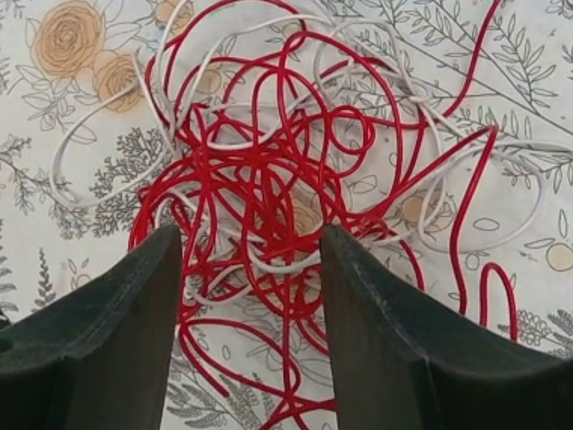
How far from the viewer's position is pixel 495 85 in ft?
0.710

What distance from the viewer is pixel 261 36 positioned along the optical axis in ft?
0.803

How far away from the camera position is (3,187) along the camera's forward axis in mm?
274

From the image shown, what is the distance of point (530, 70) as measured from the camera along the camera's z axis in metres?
0.214

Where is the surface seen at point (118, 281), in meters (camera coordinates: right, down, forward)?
(-0.030, 0.012, 0.105)

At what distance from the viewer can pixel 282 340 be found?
22.8 cm

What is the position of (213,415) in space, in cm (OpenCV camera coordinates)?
(-2.8, 7.6, 23.3)

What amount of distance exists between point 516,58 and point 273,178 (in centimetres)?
10.0

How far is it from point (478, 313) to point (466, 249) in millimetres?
22

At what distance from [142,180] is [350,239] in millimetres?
142

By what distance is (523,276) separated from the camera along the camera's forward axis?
8.18 inches

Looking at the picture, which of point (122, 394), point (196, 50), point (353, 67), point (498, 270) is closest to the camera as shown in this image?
point (122, 394)

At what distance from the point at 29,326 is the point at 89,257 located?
0.178 m

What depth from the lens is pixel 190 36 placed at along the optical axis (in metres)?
0.255

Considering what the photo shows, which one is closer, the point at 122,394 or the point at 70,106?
the point at 122,394

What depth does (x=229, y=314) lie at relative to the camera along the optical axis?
0.235m

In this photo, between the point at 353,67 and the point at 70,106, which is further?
the point at 70,106

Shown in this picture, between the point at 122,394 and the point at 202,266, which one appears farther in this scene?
the point at 202,266

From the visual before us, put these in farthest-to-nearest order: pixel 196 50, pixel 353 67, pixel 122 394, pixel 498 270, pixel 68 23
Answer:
pixel 68 23, pixel 196 50, pixel 353 67, pixel 498 270, pixel 122 394

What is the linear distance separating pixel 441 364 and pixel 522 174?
0.528 ft

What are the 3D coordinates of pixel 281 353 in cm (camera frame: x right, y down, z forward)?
(-0.2, 5.2, 22.8)

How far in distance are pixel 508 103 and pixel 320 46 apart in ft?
0.247

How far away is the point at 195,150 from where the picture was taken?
0.778ft
